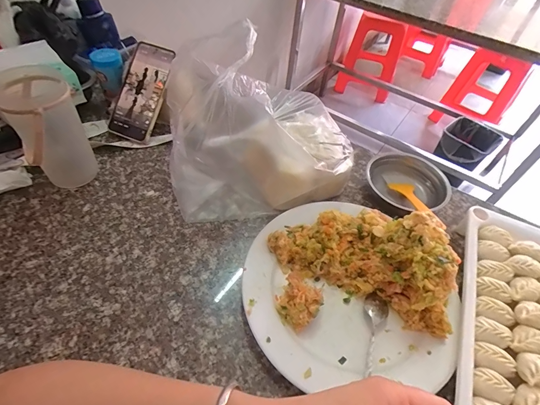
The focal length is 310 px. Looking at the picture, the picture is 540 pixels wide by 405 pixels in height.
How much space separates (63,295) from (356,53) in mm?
2177

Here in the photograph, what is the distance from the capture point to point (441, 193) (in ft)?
1.532

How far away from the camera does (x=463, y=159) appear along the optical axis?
54.61 inches

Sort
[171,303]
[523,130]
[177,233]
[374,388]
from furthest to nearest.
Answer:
[523,130]
[177,233]
[171,303]
[374,388]

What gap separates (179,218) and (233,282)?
0.423ft

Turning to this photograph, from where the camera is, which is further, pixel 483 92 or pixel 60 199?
pixel 483 92

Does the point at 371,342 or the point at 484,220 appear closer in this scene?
the point at 371,342

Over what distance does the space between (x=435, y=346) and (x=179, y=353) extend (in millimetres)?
273

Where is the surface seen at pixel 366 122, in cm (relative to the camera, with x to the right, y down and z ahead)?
(58.9, -49.0, 193.7)

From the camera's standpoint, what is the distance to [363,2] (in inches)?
46.77

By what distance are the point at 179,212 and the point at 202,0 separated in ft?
2.911

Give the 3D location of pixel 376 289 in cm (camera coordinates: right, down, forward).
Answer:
(12.5, 10.3, 37.0)

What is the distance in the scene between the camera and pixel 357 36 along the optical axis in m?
1.962

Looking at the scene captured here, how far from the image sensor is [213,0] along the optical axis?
109.2 centimetres

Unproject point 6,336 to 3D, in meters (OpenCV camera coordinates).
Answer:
(-0.278, 0.141, 0.325)

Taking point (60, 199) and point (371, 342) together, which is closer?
point (371, 342)

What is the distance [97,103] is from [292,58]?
1153mm

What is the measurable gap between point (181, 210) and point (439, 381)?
367 mm

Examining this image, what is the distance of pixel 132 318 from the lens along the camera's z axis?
1.139 feet

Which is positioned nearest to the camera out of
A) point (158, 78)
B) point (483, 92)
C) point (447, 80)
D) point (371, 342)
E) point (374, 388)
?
point (374, 388)

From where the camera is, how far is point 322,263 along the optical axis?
0.374m

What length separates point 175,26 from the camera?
3.163 ft

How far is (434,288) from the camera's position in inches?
12.15
